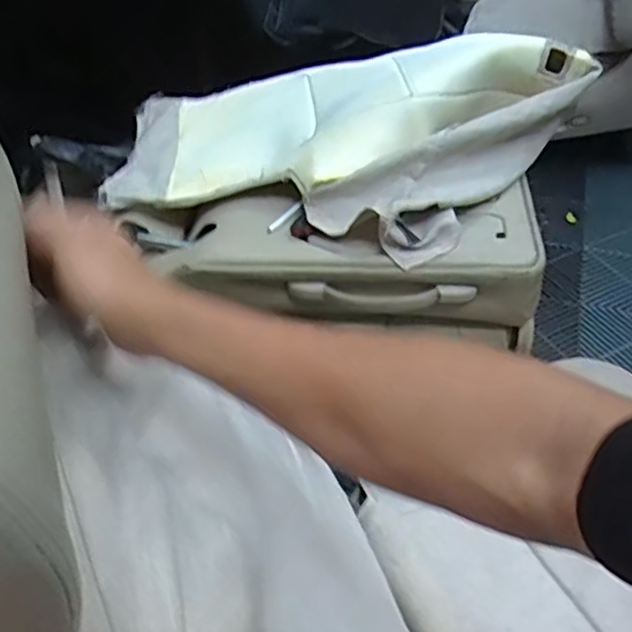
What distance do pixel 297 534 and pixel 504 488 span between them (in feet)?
1.002

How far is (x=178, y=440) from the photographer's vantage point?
475 millimetres

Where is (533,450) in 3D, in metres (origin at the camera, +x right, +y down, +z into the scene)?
(0.100, 0.062, 0.306)

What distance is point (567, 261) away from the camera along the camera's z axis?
148.5 centimetres

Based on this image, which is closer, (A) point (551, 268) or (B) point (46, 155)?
(B) point (46, 155)

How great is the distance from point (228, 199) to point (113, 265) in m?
0.623

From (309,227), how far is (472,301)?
0.798 feet

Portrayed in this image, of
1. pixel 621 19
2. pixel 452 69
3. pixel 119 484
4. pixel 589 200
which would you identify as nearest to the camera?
pixel 119 484

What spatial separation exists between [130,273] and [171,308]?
0.106 feet

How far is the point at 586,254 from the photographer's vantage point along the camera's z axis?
58.90 inches

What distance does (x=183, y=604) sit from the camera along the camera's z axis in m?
0.364

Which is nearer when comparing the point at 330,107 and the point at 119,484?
the point at 119,484

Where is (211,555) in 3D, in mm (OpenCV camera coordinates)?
(-63, 144, 402)

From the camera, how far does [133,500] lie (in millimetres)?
401

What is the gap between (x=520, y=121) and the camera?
941mm

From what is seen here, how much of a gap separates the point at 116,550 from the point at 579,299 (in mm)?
1224

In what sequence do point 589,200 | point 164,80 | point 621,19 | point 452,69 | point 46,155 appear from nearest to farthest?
1. point 452,69
2. point 46,155
3. point 621,19
4. point 589,200
5. point 164,80

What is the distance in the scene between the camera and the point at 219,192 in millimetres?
979

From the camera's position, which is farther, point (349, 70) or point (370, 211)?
point (349, 70)

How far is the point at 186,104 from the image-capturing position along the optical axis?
3.958 feet

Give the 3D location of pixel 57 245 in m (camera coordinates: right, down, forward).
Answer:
(-0.151, -0.041, 0.388)

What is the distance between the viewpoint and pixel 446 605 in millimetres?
805

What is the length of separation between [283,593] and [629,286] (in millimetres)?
1192
